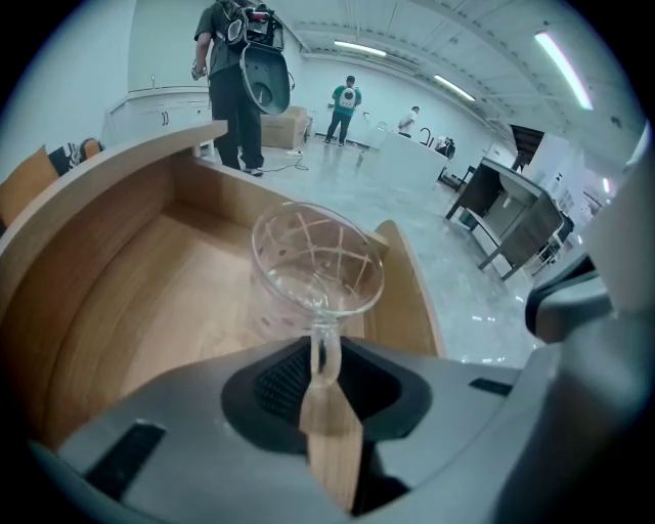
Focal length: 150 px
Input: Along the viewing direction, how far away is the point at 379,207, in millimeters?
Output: Its depth is about 1104 millimeters.
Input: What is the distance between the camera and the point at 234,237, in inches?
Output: Roughly 6.6 inches from the viewpoint.
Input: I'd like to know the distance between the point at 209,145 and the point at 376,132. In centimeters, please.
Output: Looks like 444.8 centimeters.
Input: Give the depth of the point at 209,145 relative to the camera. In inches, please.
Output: The depth is 50.3 inches.
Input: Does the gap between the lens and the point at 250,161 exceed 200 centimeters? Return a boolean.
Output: false
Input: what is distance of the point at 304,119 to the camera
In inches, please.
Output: About 77.9 inches from the camera.
